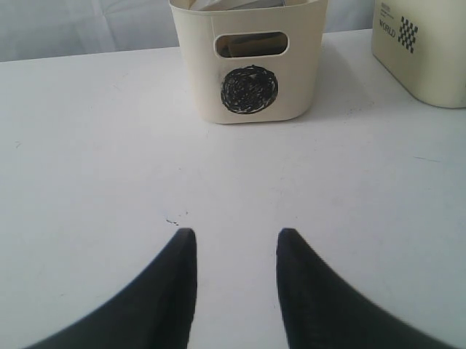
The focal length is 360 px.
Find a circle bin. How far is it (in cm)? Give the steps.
Position in the image: (247, 72)
Edges: (185, 61), (318, 61)
Size in pixels = 318 - 185 = 133 px
Real size ≈ 13.8 cm
Depth = focal length · real size / size in pixels = 360 · 13.8 / 133 = 37.4 cm
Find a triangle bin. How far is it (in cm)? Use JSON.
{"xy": [422, 50], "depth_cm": 38.3}
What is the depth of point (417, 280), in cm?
24.4
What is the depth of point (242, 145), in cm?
39.3
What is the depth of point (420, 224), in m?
0.283
